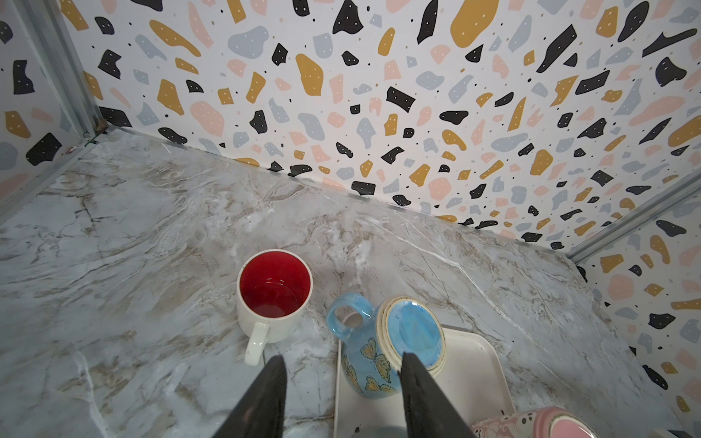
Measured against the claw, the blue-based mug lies right.
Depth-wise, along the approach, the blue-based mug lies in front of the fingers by 123 mm.
